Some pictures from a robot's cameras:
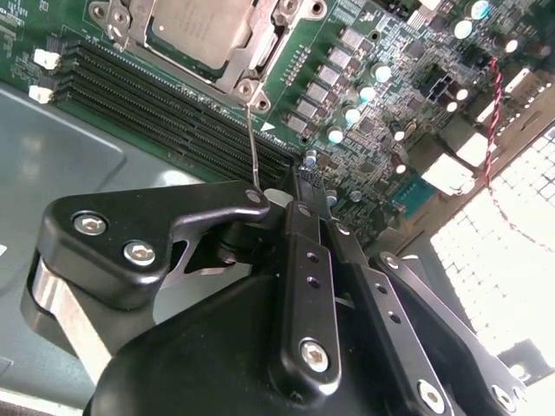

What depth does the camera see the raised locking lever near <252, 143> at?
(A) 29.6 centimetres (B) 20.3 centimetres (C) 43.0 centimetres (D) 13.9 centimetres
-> (B)
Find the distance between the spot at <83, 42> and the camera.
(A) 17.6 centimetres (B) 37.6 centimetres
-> (A)
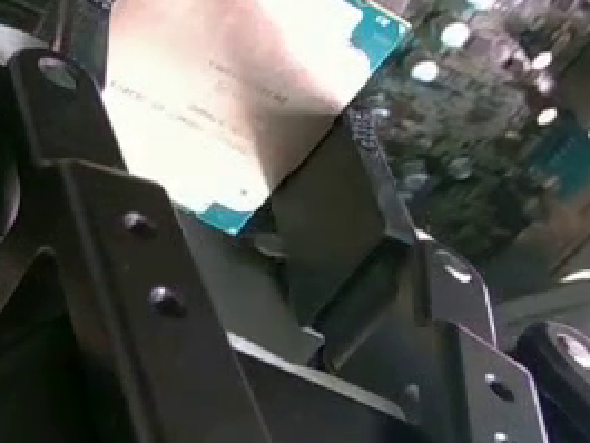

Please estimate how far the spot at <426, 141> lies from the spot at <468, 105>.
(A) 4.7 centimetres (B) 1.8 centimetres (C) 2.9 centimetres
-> (B)
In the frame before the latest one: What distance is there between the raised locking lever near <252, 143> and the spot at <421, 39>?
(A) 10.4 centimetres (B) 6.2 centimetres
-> (A)
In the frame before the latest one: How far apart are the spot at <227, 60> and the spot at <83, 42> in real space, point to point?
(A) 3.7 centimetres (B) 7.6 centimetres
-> (B)
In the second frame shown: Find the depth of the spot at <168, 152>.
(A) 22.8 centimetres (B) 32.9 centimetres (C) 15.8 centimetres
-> (C)
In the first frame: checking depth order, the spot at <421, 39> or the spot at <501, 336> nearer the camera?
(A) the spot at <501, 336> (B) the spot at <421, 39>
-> (A)
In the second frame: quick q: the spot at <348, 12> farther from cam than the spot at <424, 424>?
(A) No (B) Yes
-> (B)
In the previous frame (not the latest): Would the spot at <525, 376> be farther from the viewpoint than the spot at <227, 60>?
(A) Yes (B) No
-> (B)
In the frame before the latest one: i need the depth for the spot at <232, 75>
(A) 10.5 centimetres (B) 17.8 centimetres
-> (B)
